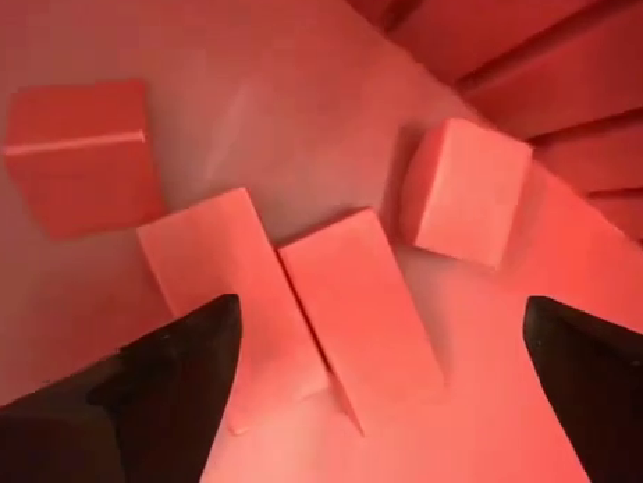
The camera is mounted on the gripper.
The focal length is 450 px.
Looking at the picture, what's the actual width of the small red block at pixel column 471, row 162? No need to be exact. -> 3 cm, roughly.
